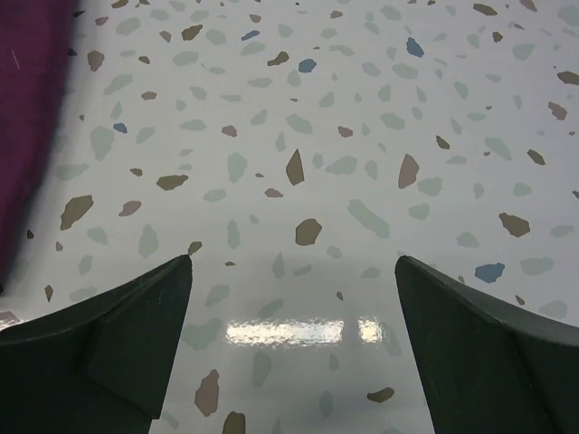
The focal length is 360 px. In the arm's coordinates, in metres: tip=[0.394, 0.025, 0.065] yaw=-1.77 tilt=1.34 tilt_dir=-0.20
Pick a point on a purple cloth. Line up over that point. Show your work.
Purple cloth: at (34, 26)
Going straight down, the gripper lands at: (291, 298)
Gap right in the image ≈ -0.172 m
Gap up in the image ≈ 0.168 m
Image right, in the arm's axes = (cos(yaw), sin(yaw)) = (cos(-1.77), sin(-1.77)) = (-0.198, -0.980)
Image up, in the arm's axes = (-sin(yaw), cos(yaw)) = (0.980, -0.198)
Move = gap right × image right + gap up × image up = -0.172 × (-0.198, -0.980) + 0.168 × (0.980, -0.198) = (0.199, 0.135) m
Goal = tip + move = (0.394, 0.025) + (0.199, 0.135) = (0.593, 0.160) m
Distance to move = √(0.199² + 0.135²) = 0.240 m
Lined up before the move (within 0.02 m)? 0.240 ≥ 0.02, so no
